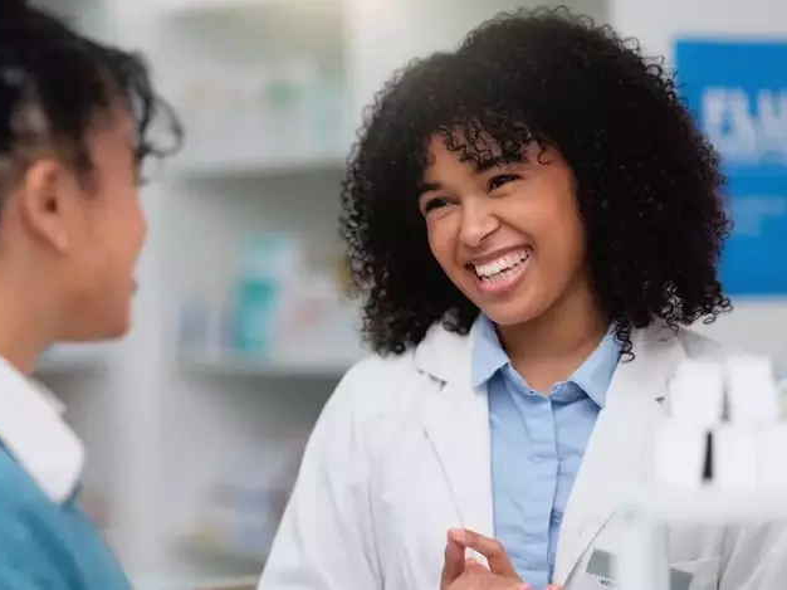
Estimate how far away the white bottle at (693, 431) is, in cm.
110.5
